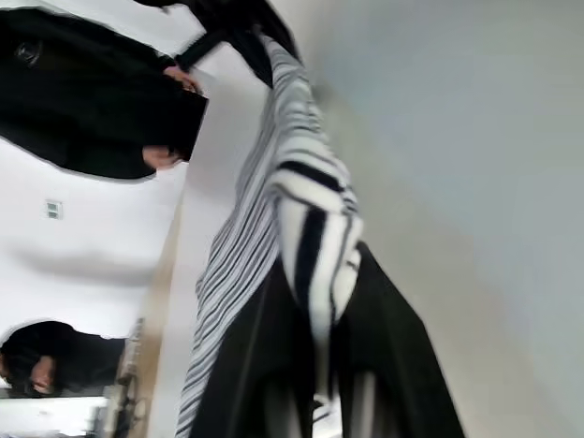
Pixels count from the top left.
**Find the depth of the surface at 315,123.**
Roughly 0.114m.

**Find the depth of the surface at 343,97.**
Roughly 0.217m.

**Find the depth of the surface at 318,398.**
Roughly 0.065m.

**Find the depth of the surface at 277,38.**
Roughly 0.207m.

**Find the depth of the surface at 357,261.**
Roughly 0.066m.

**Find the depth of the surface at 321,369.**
Roughly 0.061m.

